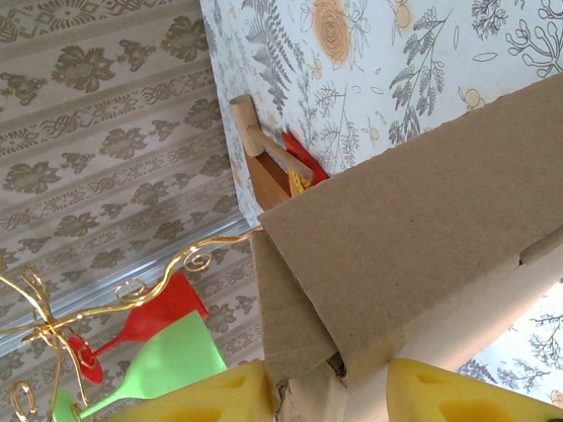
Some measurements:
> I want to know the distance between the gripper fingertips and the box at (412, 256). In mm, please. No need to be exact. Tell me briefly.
Estimated at 35 millimetres.
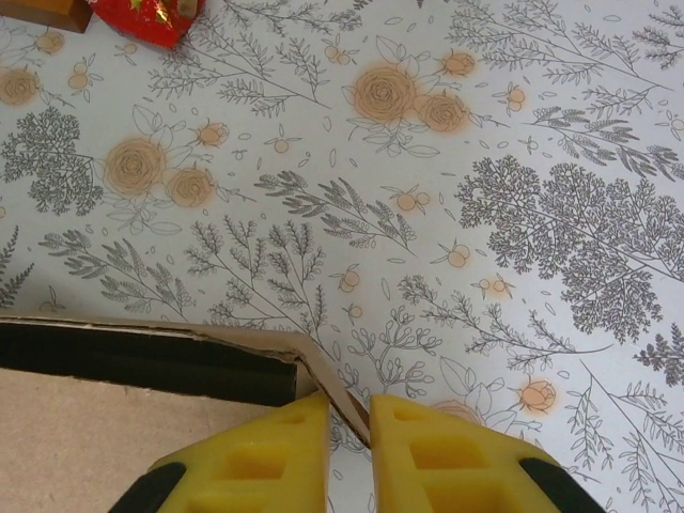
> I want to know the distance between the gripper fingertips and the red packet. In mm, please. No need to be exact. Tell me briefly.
Estimated at 290 millimetres.
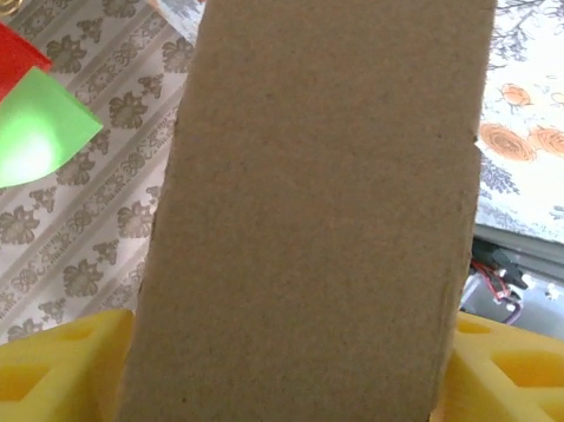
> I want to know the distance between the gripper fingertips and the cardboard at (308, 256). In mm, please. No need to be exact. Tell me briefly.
Estimated at 35 millimetres.
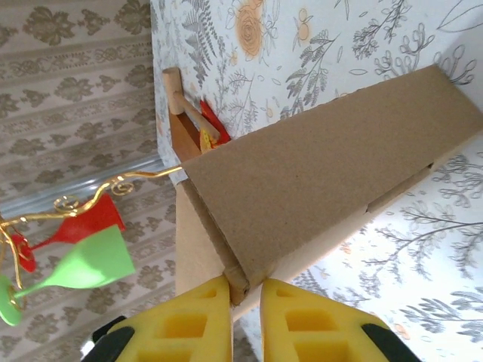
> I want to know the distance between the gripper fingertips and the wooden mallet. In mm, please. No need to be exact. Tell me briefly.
Estimated at 447 millimetres.
